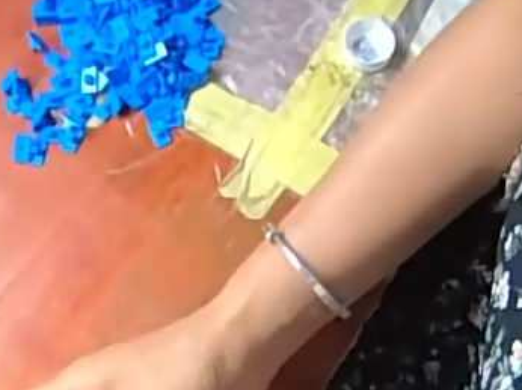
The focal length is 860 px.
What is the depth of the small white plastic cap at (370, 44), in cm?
51.3
